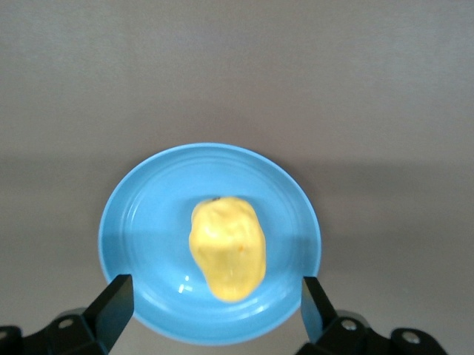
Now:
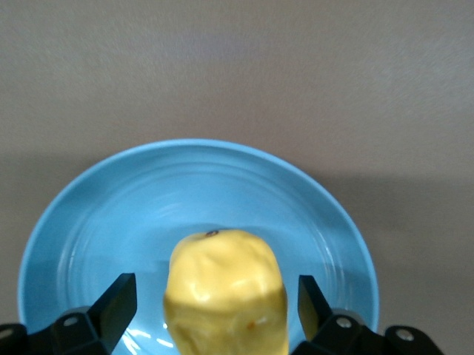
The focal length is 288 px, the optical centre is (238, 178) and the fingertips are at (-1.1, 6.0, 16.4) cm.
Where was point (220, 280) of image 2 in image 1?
[222, 224]
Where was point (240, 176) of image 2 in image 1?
[232, 164]
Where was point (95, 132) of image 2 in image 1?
[138, 138]
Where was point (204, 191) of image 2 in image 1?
[210, 174]
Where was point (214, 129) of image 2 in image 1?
[214, 134]
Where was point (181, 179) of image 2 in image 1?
[194, 167]
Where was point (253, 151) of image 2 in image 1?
[239, 149]
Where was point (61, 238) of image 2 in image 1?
[120, 208]
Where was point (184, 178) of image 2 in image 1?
[196, 166]
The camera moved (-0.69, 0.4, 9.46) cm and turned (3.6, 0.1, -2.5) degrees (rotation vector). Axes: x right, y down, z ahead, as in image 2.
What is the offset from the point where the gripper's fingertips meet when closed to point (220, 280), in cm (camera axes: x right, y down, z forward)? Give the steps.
Same point in image 1: (222, 224)
Lens distortion: small
With the camera's turn undone = (222, 224) rotated by (-3.6, -0.1, 2.5) degrees = (219, 242)
Shift in y = 242 − 280 = -38 px
Pixels from centre = 242 − 178 = 64 px
Depth = (focal length × move down − pixels from centre × move ahead) / shift = (288 × 0.4 − 64 × 9.46) / (-38) = (115.2 − 605.44) / (-38) = -490.24 / (-38) = 12.9 cm
Right of the camera = (x − centre x) × depth / focal length = (220 − 238) × 12.9 / 288 = -0.8 cm
Down from the camera = (y − centre y) × depth / focal length = (280 − 178) × 12.9 / 288 = 4.6 cm
From the fingertips = (right, down, depth) − fingertips = (-0.8, 4.6, 12.9) − (-1.1, 6.0, 16.4) = (0.3, -1.4, -3.5) cm
Between the fingers? maybe
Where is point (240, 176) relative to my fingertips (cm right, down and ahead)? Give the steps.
Same point in image 1: (232, 164)
Lens distortion: small
With the camera's turn undone = (232, 164) rotated by (-3.6, -0.1, 2.5) degrees = (232, 182)
Shift in x = 232 − 240 = -8 px, too small to triangulate
Depth ≈ 16.2 cm
Right of the camera = (x − centre x) × depth / focal length = (240 − 238) × 16.2 / 288 = 0.1 cm
Down from the camera = (y − centre y) × depth / focal length = (176 − 178) × 16.2 / 288 = -0.1 cm
From the fingertips = (right, down, depth) − fingertips = (0.1, -0.1, 16.2) − (-1.1, 6.0, 16.4) = (1.2, -6.1, -0.2) cm
Between the fingers? no
